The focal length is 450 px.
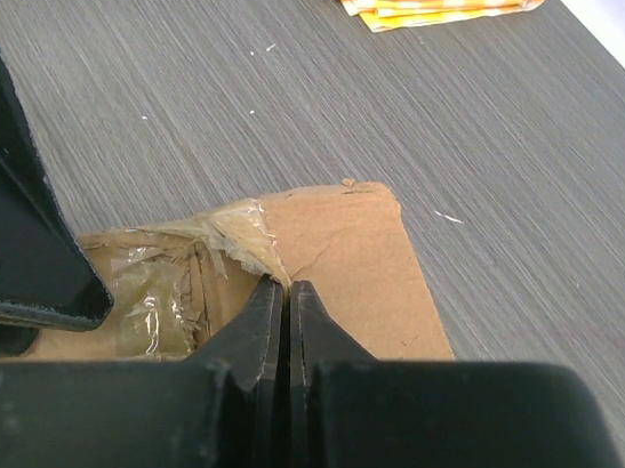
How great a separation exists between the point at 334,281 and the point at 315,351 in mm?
76

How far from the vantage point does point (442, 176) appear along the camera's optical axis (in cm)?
34.4

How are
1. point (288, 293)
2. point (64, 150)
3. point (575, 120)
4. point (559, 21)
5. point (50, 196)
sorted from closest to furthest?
1. point (50, 196)
2. point (288, 293)
3. point (64, 150)
4. point (575, 120)
5. point (559, 21)

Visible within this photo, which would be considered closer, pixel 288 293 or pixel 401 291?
pixel 288 293

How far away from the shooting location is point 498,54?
1.416 ft

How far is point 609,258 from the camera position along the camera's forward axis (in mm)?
361

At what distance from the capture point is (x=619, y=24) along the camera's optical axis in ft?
1.653

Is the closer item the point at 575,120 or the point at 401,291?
the point at 401,291

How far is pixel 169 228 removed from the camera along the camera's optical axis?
0.150 meters

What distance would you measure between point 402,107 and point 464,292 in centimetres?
15.5

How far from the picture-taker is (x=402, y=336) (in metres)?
0.160

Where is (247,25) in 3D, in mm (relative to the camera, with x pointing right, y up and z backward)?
(-51, 163, -348)

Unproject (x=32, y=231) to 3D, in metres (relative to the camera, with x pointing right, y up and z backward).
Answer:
(-0.067, 0.001, -0.104)

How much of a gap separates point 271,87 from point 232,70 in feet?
0.101

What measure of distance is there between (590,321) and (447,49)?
0.845ft

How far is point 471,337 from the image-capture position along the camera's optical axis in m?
0.292

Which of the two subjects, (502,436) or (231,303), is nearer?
(502,436)

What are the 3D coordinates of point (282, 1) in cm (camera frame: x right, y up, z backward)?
(-2.5, 19.4, -37.1)

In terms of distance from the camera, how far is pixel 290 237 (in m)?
0.162

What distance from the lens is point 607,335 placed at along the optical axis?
327 millimetres

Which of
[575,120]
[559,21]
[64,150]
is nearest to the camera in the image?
[64,150]

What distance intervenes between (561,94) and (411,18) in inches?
6.40
